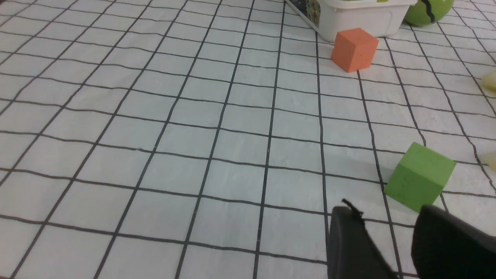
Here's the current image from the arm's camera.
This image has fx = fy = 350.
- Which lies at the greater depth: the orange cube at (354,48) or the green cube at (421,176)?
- The orange cube
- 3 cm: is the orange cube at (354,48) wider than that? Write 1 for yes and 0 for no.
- 1
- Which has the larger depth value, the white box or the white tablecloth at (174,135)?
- The white box
